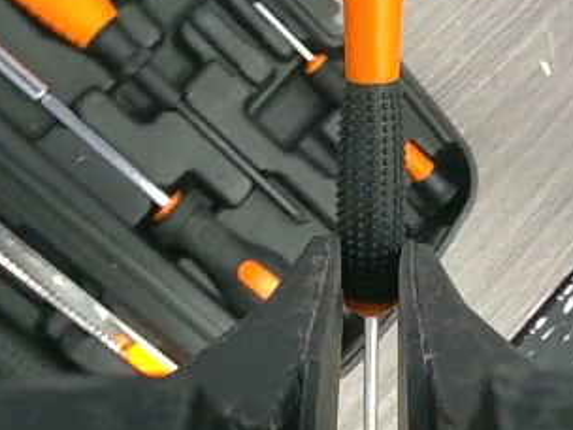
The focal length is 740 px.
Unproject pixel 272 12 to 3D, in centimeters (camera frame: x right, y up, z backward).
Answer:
(-0.6, 9.2, -33.5)

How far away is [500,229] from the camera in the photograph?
0.395 metres

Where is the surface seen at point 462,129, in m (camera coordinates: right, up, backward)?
(0.095, 0.046, -0.388)

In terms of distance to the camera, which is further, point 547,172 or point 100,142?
point 547,172

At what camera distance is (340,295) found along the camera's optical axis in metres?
0.143

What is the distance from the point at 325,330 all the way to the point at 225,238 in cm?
21.9

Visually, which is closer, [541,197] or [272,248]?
[272,248]

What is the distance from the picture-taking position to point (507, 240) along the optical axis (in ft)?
1.299

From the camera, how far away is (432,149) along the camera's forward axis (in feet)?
1.171

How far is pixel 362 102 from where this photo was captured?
0.425ft

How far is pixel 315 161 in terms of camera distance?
0.345 metres

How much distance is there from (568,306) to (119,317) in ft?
0.799

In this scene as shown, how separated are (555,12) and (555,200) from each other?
0.108m

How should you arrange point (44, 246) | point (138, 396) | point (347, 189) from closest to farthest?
point (138, 396)
point (347, 189)
point (44, 246)

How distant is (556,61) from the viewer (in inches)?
15.89

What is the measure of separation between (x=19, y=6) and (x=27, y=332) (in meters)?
0.135

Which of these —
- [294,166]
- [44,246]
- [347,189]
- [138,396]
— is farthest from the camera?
[294,166]

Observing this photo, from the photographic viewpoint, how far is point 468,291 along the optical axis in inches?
15.34

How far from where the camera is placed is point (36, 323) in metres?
0.322

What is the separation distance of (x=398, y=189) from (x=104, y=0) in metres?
0.220

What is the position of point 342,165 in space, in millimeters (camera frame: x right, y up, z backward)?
(10, 9, -136)

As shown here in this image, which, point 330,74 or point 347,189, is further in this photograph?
point 330,74

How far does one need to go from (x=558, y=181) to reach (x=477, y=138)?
0.188ft
